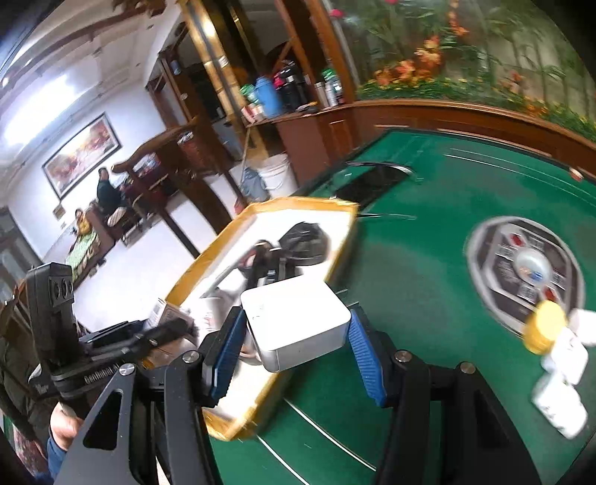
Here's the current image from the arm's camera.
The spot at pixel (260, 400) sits 0.14 m from the camera.
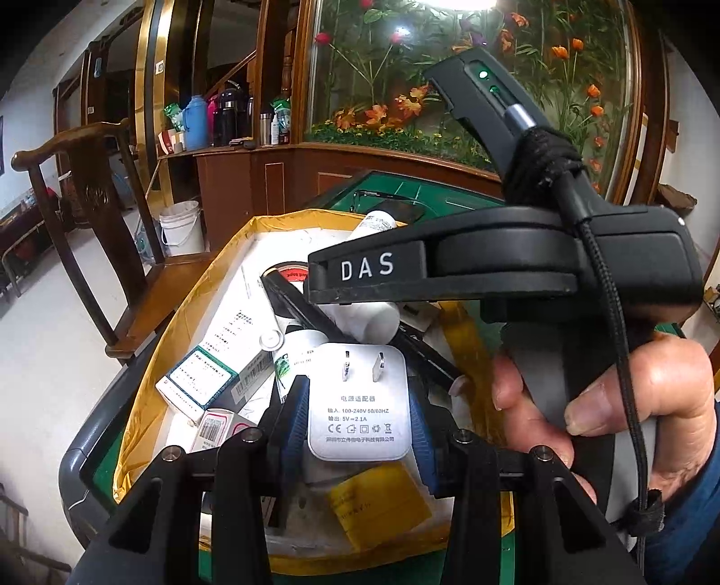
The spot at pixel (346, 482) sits 0.11 m from the camera.
